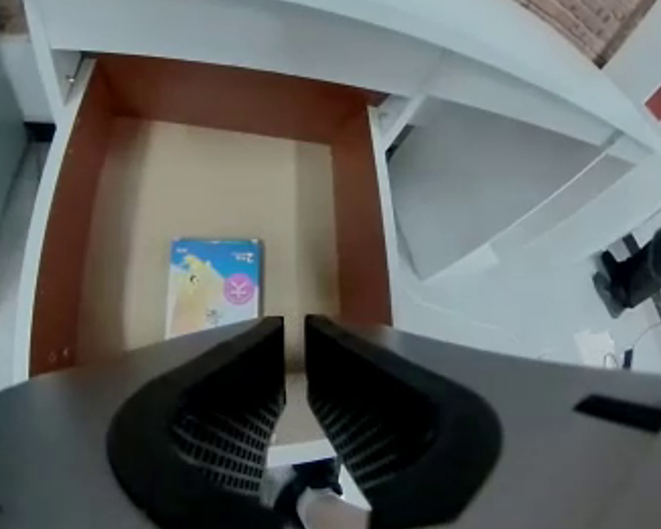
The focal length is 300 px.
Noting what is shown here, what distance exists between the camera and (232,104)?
27.5 centimetres

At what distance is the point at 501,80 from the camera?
0.26 meters

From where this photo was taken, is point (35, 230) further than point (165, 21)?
Yes

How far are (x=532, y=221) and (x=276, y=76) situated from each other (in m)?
0.99

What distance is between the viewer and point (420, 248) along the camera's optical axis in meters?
1.01

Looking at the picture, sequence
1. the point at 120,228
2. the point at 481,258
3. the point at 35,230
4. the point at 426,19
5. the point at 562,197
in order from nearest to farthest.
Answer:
the point at 426,19
the point at 35,230
the point at 120,228
the point at 562,197
the point at 481,258

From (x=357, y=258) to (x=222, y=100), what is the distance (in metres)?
0.22

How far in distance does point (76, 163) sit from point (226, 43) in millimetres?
164

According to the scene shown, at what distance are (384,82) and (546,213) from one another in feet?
2.98

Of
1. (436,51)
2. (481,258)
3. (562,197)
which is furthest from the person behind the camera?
(481,258)

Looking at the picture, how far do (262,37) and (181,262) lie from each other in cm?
21.5

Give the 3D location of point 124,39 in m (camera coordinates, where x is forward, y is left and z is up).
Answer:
(0.135, 0.135, 0.140)

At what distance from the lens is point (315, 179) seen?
0.37 m

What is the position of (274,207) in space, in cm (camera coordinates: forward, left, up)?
(34.2, 6.3, 6.3)

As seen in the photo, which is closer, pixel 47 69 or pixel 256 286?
pixel 47 69

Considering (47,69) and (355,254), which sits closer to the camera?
(47,69)

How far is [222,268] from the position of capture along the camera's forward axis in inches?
11.57

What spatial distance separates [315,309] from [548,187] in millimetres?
597

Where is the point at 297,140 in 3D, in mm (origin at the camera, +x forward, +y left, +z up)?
(363, 41, 155)

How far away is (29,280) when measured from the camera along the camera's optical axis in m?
0.16

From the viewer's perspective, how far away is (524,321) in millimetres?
1227

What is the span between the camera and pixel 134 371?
0.07 meters

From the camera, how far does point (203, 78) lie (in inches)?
8.96
